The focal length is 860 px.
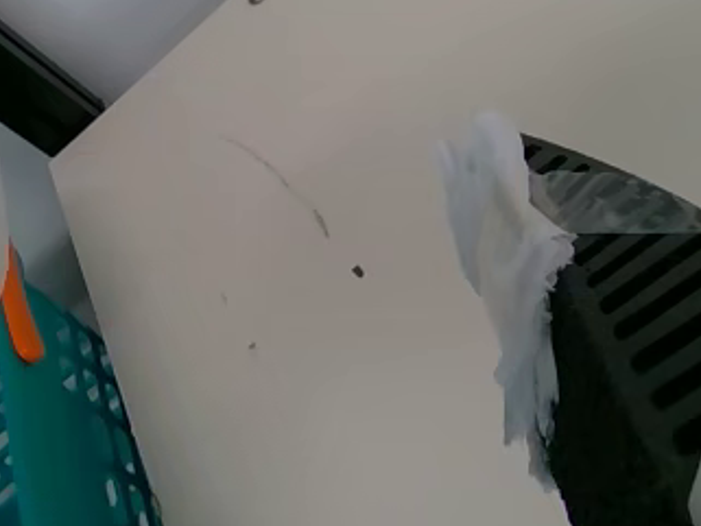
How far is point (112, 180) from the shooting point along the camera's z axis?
1.607 feet

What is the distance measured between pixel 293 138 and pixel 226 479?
0.551 ft

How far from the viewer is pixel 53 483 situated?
32.7cm

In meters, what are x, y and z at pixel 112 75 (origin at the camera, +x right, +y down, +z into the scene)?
(-0.164, -0.129, 0.568)

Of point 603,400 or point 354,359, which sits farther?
point 354,359

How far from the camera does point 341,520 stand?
0.34m

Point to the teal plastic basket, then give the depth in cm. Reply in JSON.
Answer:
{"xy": [64, 511], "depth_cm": 32.0}

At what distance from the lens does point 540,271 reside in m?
0.10

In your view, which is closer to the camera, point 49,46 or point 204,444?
point 204,444

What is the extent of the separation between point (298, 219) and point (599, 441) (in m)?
0.33

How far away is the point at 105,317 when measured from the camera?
44.3 cm

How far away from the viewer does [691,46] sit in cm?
34.4

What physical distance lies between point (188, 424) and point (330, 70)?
0.19 metres

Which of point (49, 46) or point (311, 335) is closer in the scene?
point (311, 335)

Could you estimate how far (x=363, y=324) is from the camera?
14.49 inches

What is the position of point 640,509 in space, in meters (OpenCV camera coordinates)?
(0.026, 0.022, 0.081)

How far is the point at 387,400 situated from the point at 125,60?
0.34 meters

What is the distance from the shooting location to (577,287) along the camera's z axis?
0.10 m
